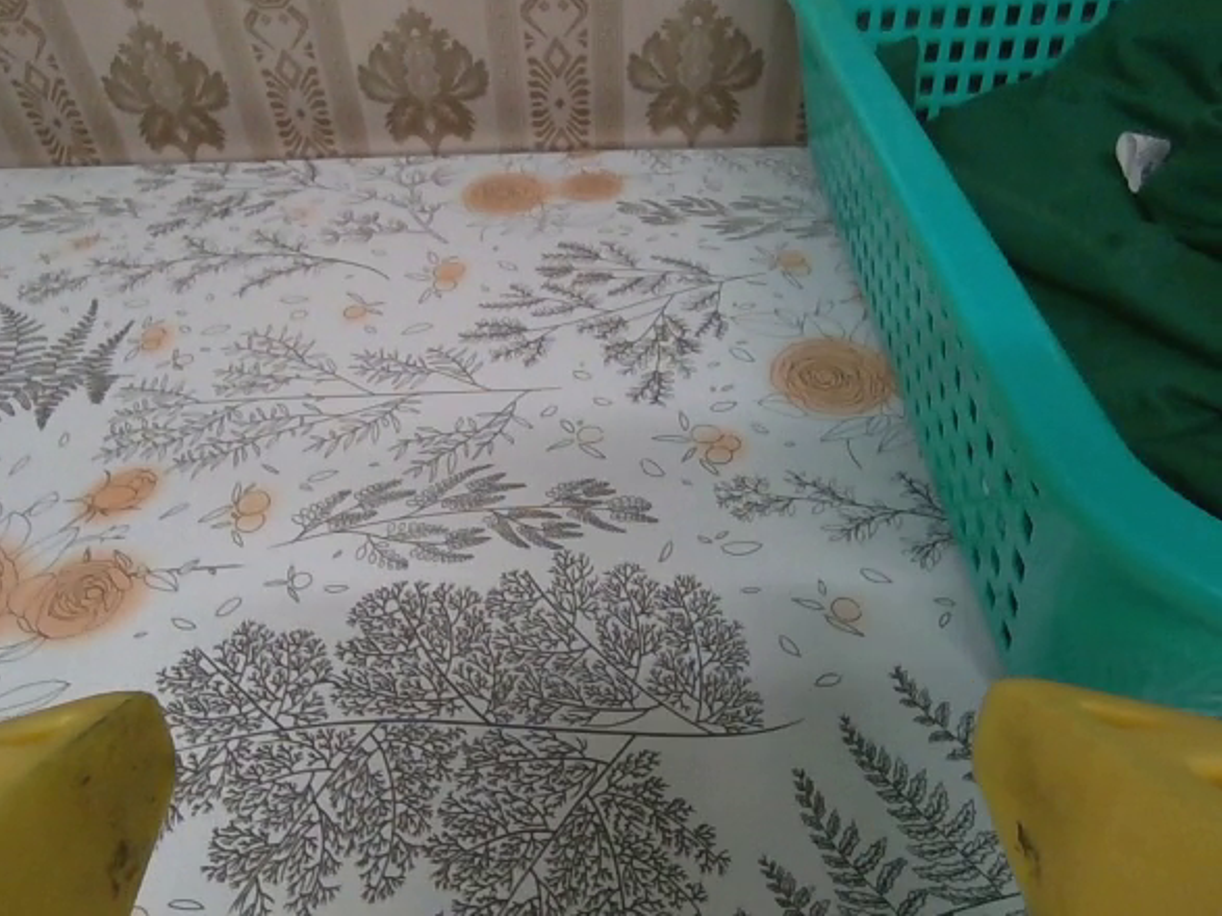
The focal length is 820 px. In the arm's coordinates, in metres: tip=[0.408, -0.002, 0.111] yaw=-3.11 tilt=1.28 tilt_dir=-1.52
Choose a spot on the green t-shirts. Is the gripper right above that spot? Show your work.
Green t-shirts: at (1121, 230)
Where the gripper would land: below the image
Offset right in the image ≈ 0.168 m
Offset up in the image ≈ 0.173 m
Image right, in the arm's axes = (cos(yaw), sin(yaw)) = (cos(-3.11), sin(-3.11)) = (-1.000, -0.032)
Image up, in the arm's axes = (-sin(yaw), cos(yaw)) = (0.032, -1.000)
Move = offset right · image right + offset up · image up = 0.168 · (-1.000, -0.032) + 0.173 · (0.032, -1.000) = (-0.162, -0.178) m
New position = tip + move = (0.408, -0.002) + (-0.162, -0.178) = (0.246, -0.180) m
Distance to move = √((-0.162)² + (-0.178)²) = 0.241 m
Lined up (within 0.02 m)? 0.241 ≥ 0.02, so no
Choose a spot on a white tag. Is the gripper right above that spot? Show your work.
White tag: at (1141, 159)
Where the gripper would land: below the image
Offset right in the image ≈ 0.195 m
Offset up in the image ≈ 0.213 m
Image right, in the arm's axes = (cos(yaw), sin(yaw)) = (cos(-3.11), sin(-3.11)) = (-1.000, -0.032)
Image up, in the arm's axes = (-sin(yaw), cos(yaw)) = (0.032, -1.000)
Move = offset right · image right + offset up · image up = 0.195 · (-1.000, -0.032) + 0.213 · (0.032, -1.000) = (-0.188, -0.219) m
New position = tip + move = (0.408, -0.002) + (-0.188, -0.219) = (0.220, -0.221) m
Distance to move = √((-0.188)² + (-0.219)²) = 0.289 m
Lined up (within 0.02 m)? 0.289 ≥ 0.02, so no
